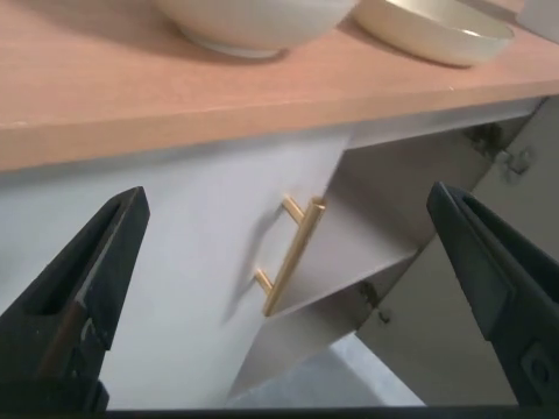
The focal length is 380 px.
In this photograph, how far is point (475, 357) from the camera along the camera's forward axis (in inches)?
25.75

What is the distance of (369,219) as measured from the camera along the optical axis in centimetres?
69.9

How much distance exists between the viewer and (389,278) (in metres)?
0.728

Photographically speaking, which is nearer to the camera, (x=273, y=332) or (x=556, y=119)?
(x=556, y=119)

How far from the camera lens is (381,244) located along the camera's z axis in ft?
2.162

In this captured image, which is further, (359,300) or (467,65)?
(359,300)

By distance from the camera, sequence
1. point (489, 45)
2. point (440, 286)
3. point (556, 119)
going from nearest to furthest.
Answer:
point (489, 45) < point (556, 119) < point (440, 286)

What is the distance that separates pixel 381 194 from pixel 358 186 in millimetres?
55

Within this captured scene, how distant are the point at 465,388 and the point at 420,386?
0.089 m

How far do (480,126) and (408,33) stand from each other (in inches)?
13.12

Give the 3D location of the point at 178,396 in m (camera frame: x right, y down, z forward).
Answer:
(-0.125, 0.232, 0.460)

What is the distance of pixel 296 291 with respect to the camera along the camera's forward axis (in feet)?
1.771

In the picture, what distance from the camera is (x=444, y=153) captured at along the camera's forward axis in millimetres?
597

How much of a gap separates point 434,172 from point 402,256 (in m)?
0.149

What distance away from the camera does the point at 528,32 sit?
0.511m

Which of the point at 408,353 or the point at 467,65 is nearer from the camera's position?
the point at 467,65

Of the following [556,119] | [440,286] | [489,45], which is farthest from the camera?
[440,286]

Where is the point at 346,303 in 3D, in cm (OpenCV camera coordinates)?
(14.6, 20.6, 83.6)

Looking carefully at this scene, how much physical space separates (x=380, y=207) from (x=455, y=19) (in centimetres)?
39.7

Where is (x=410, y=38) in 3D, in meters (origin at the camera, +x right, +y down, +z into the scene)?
(0.093, -0.121, 0.273)

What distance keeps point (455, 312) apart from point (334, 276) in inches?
9.36

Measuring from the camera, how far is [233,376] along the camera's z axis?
546 millimetres

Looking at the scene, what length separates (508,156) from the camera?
522 millimetres
